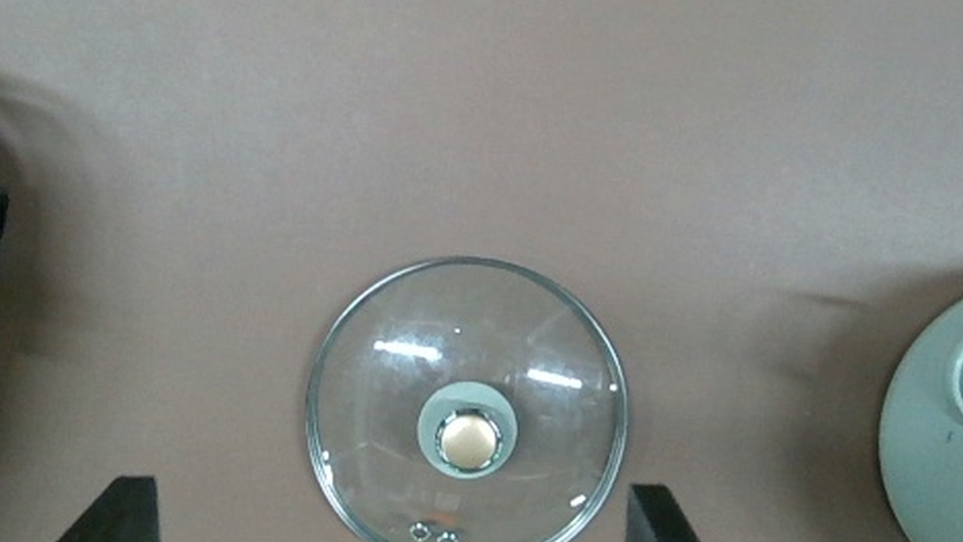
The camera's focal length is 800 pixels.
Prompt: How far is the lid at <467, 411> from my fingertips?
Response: 38.5 centimetres.

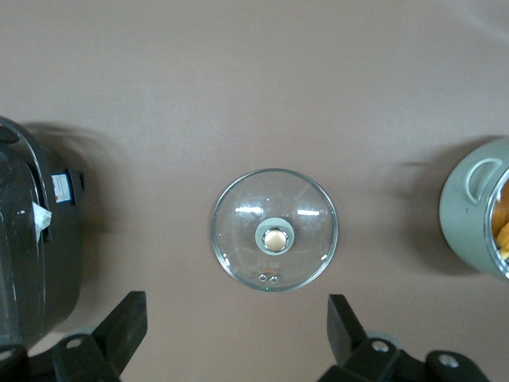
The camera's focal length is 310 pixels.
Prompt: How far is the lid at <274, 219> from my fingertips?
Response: 40.5 centimetres.

